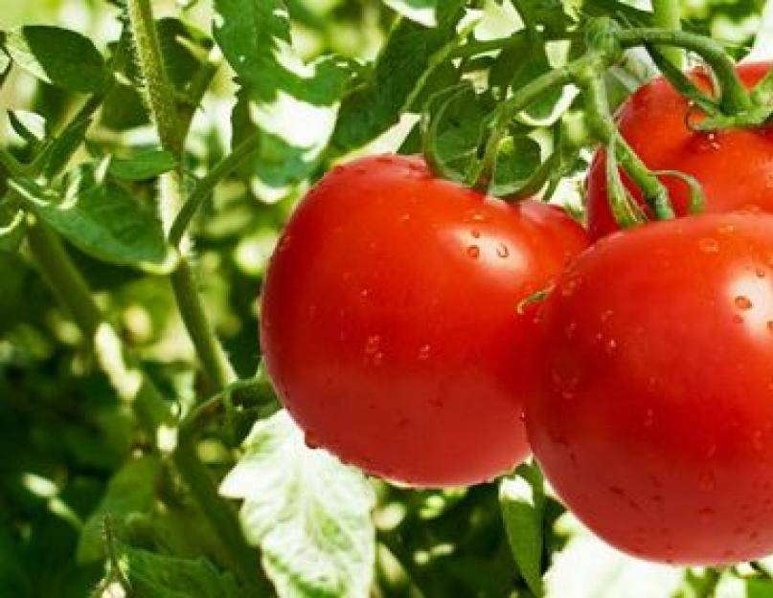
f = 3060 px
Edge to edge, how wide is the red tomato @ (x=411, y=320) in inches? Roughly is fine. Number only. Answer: 3
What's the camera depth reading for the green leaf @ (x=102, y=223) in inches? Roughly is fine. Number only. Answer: 27
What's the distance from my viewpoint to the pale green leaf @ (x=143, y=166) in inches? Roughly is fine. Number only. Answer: 29
